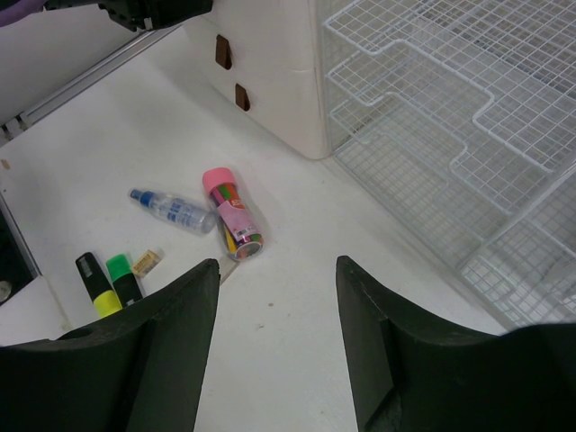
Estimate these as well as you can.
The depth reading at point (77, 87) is 25.8 in.
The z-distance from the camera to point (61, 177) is 21.6 in.
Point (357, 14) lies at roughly 12.7 in from the camera.
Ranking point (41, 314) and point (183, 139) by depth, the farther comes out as point (183, 139).
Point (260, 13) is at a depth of 12.6 in.
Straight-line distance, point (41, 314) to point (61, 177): 8.5 in.
